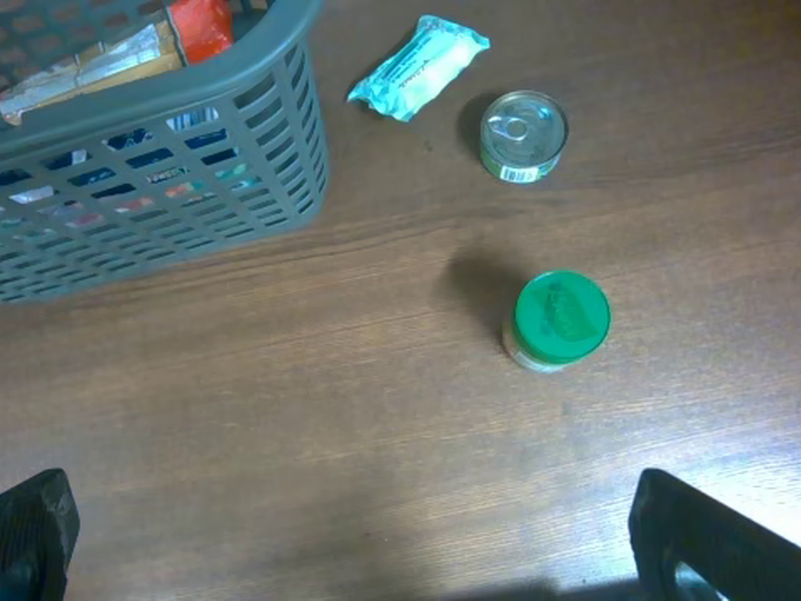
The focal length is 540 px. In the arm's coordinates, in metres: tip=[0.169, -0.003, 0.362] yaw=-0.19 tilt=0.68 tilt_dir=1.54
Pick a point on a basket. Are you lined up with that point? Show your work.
Basket: at (162, 169)
Where the gripper would land if lowered straight down: (412, 446)
Error right in the image ≈ -0.136 m
Error up in the image ≈ 0.158 m
Image right, in the arm's axes = (cos(yaw), sin(yaw)) = (cos(-0.19), sin(-0.19)) = (0.982, -0.189)
Image up, in the arm's axes = (-sin(yaw), cos(yaw)) = (0.189, 0.982)
Move = error right × image right + error up × image up = -0.136 × (0.982, -0.189) + 0.158 × (0.189, 0.982) = (-0.104, 0.181) m
Target = tip + move = (0.169, -0.003) + (-0.104, 0.181) = (0.065, 0.178) m
Length of the move = √((-0.104)² + 0.181²) = 0.209 m
Lined up (within 0.02 m)? 0.209 ≥ 0.02, so no
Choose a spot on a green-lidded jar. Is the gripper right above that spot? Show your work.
Green-lidded jar: at (558, 324)
Where the gripper would land if lowered straight down: (412, 446)
Error right in the image ≈ 0.107 m
Error up in the image ≈ 0.086 m
Image right, in the arm's axes = (cos(yaw), sin(yaw)) = (cos(-0.19), sin(-0.19)) = (0.982, -0.189)
Image up, in the arm's axes = (-sin(yaw), cos(yaw)) = (0.189, 0.982)
Move = error right × image right + error up × image up = 0.107 × (0.982, -0.189) + 0.086 × (0.189, 0.982) = (0.121, 0.064) m
Target = tip + move = (0.169, -0.003) + (0.121, 0.064) = (0.290, 0.061) m
Length of the move = √(0.121² + 0.064²) = 0.137 m
Lined up (within 0.02 m)? 0.137 ≥ 0.02, so no
